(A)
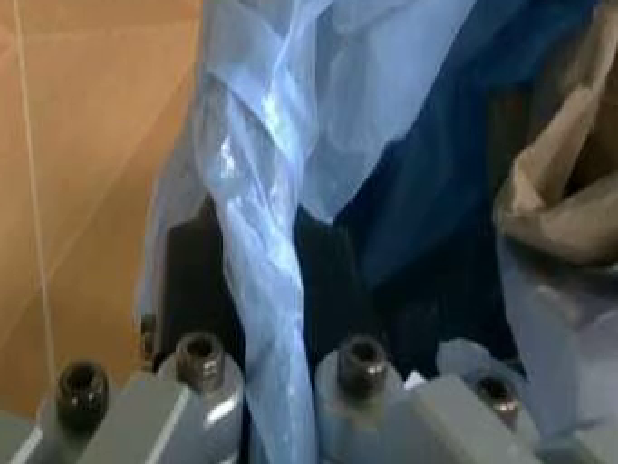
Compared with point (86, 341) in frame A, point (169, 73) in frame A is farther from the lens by 5.0 inches.
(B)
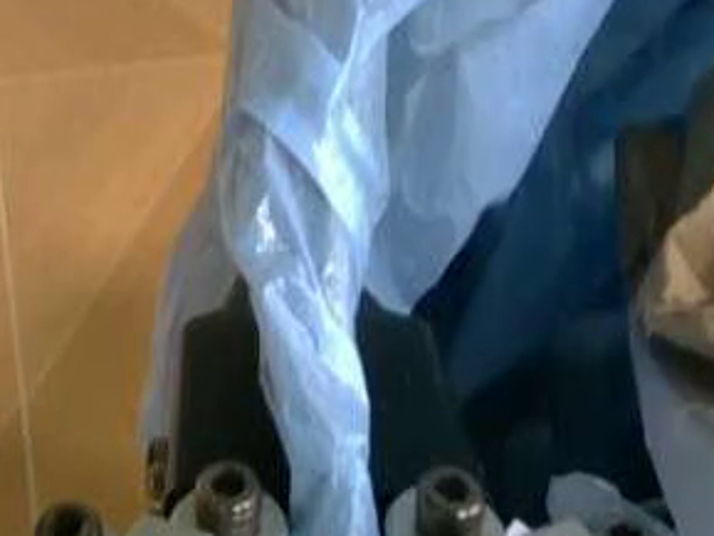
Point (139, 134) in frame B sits 21.6 inches from the camera.
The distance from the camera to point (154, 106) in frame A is 20.6 inches.
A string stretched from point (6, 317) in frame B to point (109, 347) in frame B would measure 2.6 inches.
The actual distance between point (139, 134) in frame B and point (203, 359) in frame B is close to 18.3 inches.
